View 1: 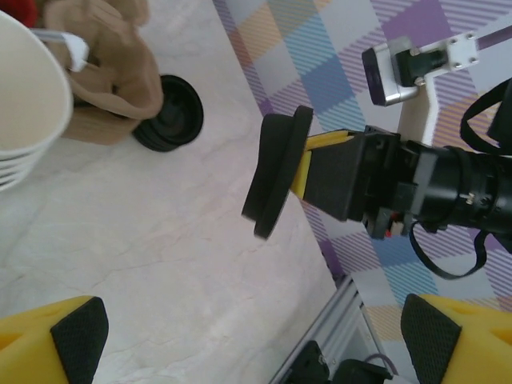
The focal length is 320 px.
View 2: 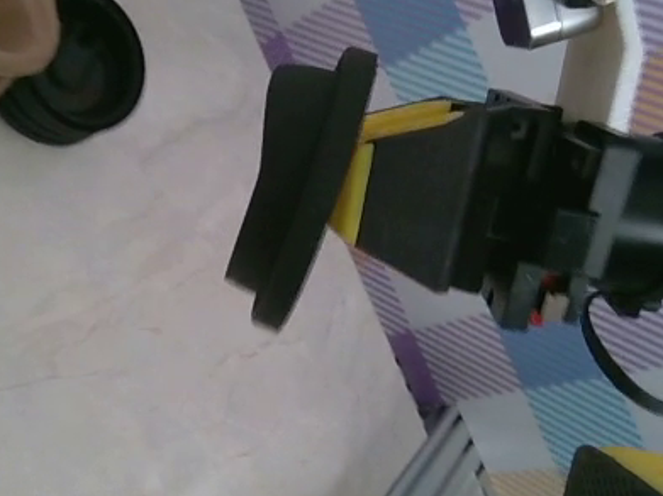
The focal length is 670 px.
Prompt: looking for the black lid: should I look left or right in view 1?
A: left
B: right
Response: A

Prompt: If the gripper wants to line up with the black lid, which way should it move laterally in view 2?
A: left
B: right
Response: A

